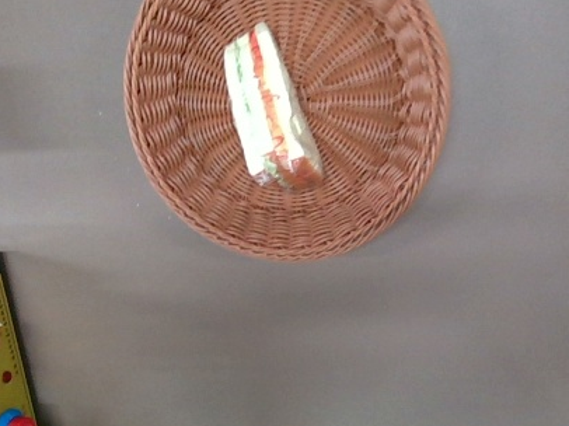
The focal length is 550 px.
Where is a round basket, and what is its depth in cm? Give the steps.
Position in the image: (381, 100)
Opposite edges: (124, 95), (449, 95)
Size in the image = 449 - 124 = 325 px
Physical size: about 29.0 cm
Depth = focal length * physical size / size in the image = 550 * 29.0 / 325 = 49.1 cm
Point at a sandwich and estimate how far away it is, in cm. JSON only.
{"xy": [271, 105], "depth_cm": 44.3}
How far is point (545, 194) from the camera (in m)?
0.54
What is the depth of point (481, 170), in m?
0.54
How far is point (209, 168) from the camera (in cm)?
55.1
